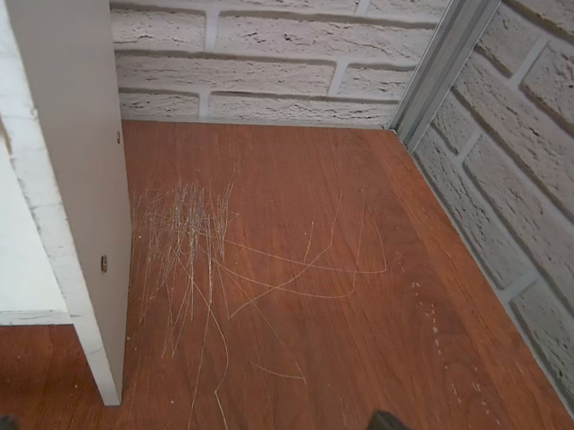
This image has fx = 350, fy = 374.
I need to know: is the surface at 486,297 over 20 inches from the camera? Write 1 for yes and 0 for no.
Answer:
0
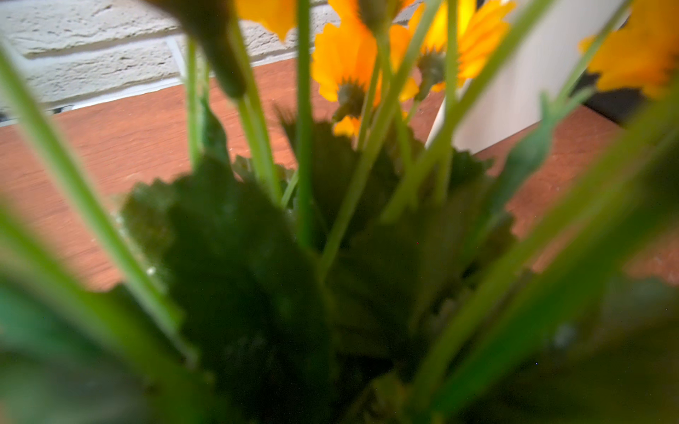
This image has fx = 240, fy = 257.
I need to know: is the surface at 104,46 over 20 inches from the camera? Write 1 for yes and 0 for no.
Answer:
0
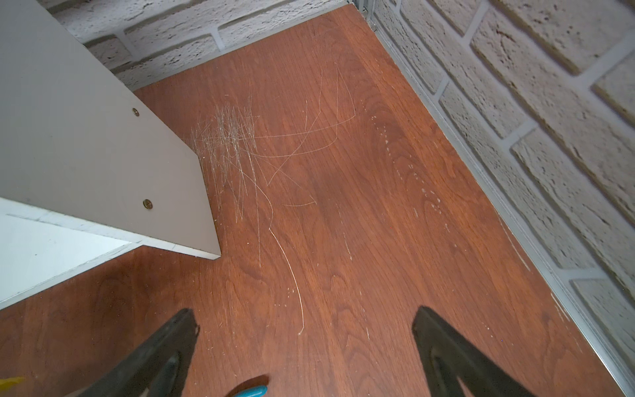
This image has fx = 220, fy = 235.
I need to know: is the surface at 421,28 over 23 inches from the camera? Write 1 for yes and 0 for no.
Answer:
0
